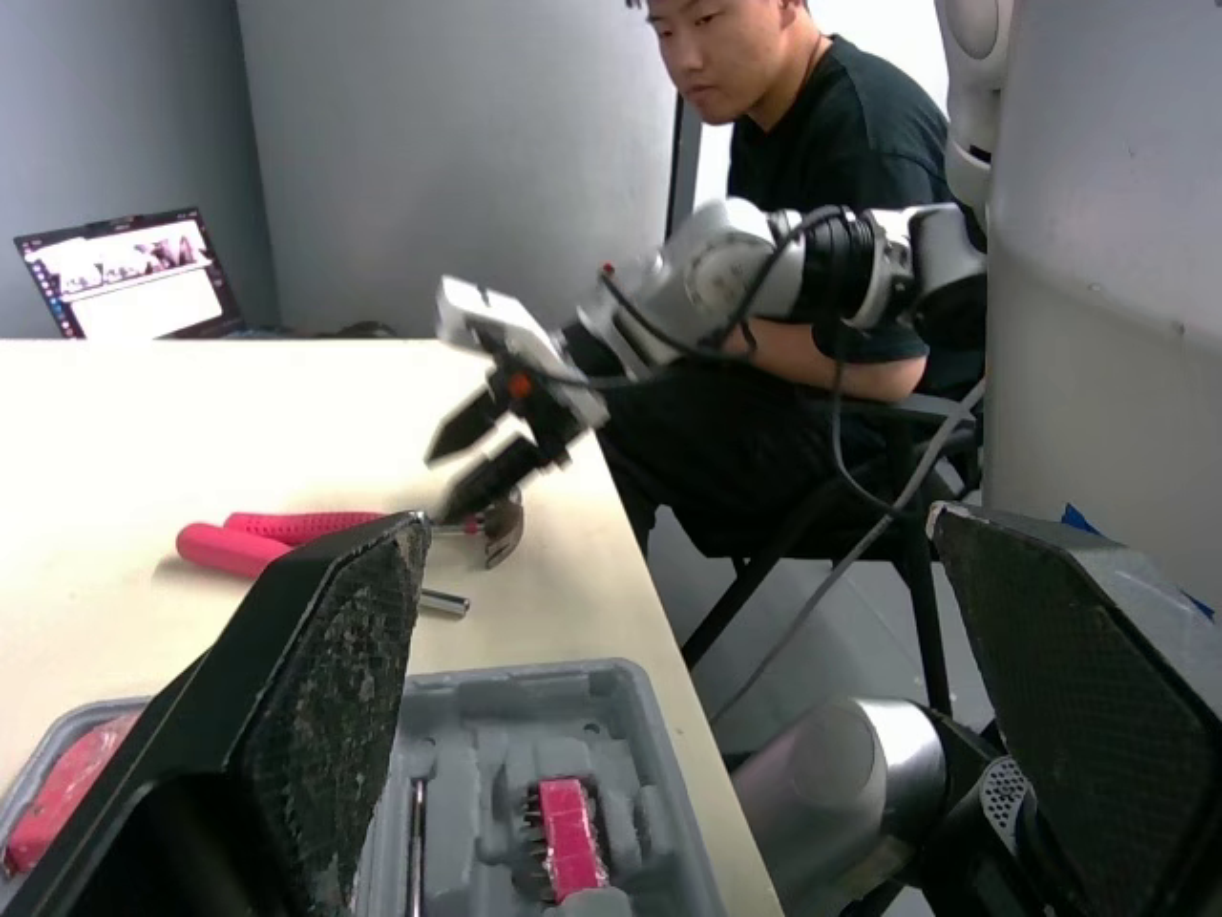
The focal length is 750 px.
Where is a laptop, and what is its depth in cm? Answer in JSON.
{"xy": [123, 277], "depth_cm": 99.2}
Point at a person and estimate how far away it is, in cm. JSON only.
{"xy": [802, 115], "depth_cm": 84.3}
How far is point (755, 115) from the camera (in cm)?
86.9
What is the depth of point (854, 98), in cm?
79.9
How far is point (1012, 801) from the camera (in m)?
0.328
